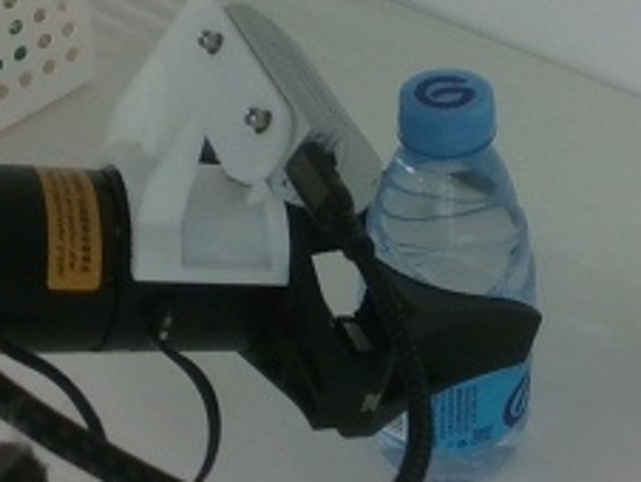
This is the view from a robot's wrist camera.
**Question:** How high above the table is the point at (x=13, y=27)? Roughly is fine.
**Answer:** 61 millimetres.

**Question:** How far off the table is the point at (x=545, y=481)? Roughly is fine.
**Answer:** 0 millimetres.

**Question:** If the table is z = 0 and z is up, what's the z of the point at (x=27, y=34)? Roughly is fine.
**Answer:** 54 millimetres.

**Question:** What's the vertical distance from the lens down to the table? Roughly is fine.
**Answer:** 399 millimetres.

